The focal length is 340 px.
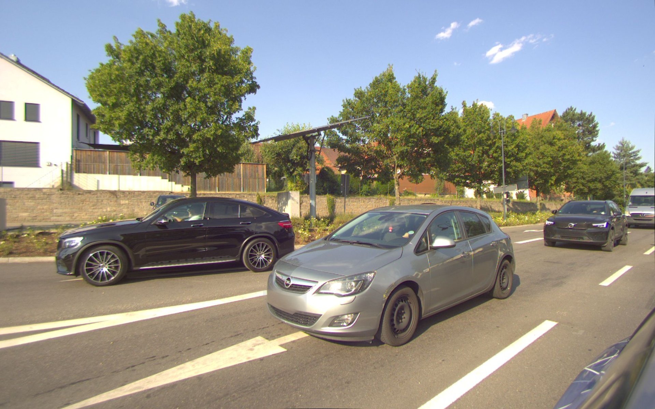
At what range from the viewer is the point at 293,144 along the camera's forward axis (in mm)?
28434

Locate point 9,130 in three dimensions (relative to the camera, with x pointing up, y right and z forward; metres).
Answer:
(5.00, -23.16, 24.98)

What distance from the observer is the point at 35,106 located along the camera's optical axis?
84.6 ft

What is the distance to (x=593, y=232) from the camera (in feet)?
35.1

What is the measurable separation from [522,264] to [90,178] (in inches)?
1102

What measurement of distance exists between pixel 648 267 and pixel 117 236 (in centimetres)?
1118

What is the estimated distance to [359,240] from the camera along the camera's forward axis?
4.33m

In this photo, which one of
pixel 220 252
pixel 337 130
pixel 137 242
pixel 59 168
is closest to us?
pixel 137 242

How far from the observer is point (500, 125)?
23.2m

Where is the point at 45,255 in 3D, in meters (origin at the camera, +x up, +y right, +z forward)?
(-1.30, -6.84, 8.35)

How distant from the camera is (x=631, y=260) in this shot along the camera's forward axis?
28.6 feet

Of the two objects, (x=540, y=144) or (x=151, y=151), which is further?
(x=540, y=144)

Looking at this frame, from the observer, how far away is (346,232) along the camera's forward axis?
202 inches

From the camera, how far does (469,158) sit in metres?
23.6

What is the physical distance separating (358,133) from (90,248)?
14017mm

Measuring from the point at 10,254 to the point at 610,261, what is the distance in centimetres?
1484

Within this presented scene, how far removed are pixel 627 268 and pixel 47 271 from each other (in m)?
12.6

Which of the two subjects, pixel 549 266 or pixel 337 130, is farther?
pixel 337 130

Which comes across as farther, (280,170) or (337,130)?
(280,170)

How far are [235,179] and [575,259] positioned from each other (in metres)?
24.9

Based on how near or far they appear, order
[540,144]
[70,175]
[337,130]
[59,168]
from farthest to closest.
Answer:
[540,144] → [59,168] → [70,175] → [337,130]

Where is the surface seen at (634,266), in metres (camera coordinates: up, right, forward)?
(-1.48, 7.22, 7.86)

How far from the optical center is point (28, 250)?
870cm
